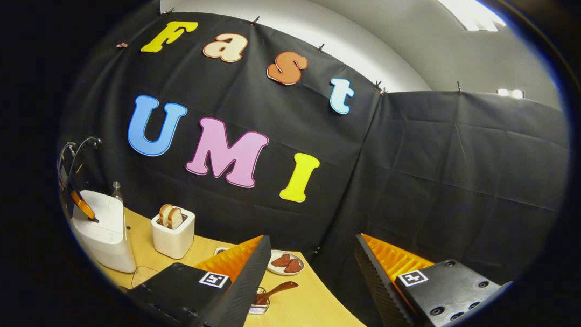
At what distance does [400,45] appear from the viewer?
4.319 feet

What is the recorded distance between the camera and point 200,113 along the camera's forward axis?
2.416 ft

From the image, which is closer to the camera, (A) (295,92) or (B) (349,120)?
(A) (295,92)

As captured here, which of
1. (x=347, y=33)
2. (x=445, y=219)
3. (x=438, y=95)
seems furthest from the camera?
(x=347, y=33)

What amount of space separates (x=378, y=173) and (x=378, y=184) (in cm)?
8.2

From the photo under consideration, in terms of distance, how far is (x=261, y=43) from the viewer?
80.5 cm

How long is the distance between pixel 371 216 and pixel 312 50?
1263 millimetres

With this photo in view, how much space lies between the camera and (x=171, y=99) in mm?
663

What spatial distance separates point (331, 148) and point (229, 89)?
711 millimetres

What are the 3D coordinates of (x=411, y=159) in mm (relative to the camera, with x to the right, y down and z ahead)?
(681, -25, 810)

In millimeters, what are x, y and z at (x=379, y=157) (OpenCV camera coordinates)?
(562, -41, 995)

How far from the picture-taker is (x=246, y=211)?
86.5 cm

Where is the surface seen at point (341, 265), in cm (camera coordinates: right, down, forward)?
(29.1, 72.9, 87.3)

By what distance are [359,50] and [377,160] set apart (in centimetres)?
123.0

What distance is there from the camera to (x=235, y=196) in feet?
2.756

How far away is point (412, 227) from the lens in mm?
658

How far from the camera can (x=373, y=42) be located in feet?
4.372

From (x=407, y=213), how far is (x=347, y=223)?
0.401 metres

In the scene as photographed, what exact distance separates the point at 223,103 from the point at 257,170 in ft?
1.400

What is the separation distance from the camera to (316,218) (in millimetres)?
1039

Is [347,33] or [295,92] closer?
[295,92]

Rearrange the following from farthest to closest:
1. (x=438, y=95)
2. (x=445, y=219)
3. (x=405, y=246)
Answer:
(x=438, y=95) > (x=405, y=246) > (x=445, y=219)
